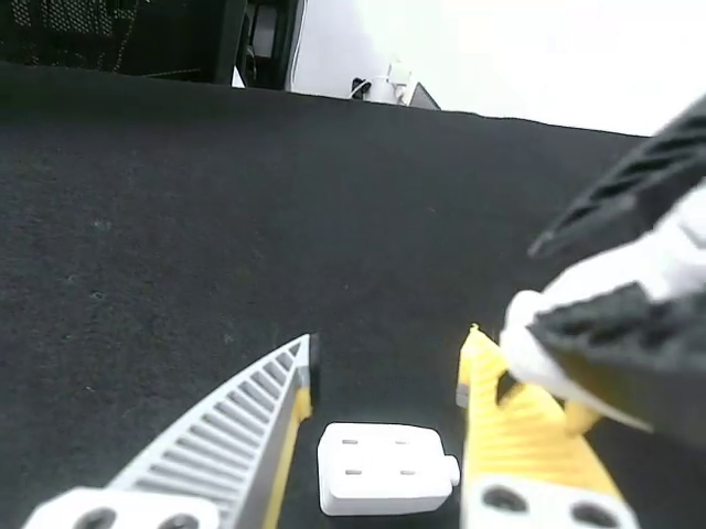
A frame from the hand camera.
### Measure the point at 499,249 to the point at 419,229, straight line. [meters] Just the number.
0.057

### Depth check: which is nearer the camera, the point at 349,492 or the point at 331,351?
point at 349,492

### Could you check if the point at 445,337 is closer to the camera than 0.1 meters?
No.

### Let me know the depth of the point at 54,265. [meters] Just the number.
0.241

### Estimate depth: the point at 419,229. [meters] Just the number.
0.335

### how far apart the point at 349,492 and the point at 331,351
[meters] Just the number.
0.076

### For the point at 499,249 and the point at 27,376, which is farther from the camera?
point at 499,249

